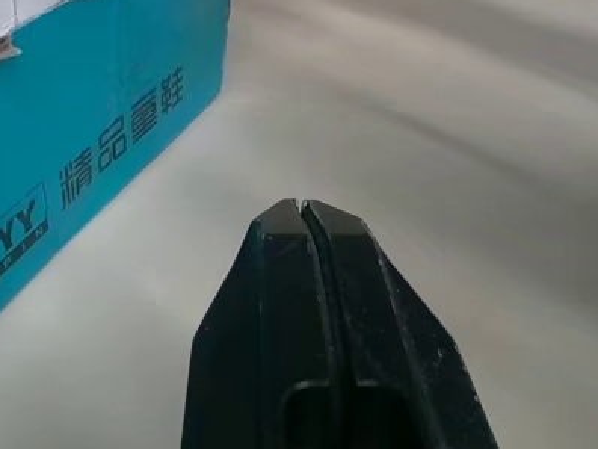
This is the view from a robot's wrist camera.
Compare the depth of the spot at pixel 207,401 and the spot at pixel 450,23; which is closer to the camera? Answer: The spot at pixel 207,401
Compare the depth of the spot at pixel 464,61 and the spot at pixel 94,117; which is closer to the camera? Answer: The spot at pixel 94,117
Compare the depth of the spot at pixel 41,310 and the spot at pixel 286,111; which is closer to the camera? Answer: The spot at pixel 41,310
What's the distance to the spot at pixel 453,109 from the camera position? Round it. Write numbers in words. Answer: Thirty centimetres
